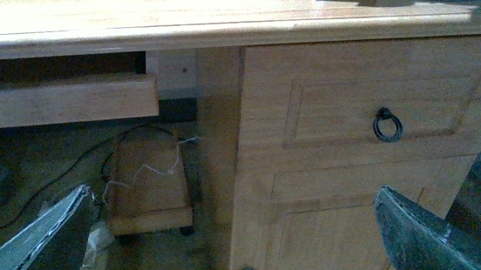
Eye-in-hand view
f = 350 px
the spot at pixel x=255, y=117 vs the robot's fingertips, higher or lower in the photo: higher
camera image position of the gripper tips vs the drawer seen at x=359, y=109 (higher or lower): lower
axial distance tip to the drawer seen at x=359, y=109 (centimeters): 33.1
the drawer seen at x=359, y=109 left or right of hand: right
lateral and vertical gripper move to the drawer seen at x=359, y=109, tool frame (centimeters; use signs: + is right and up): [19.9, -14.6]
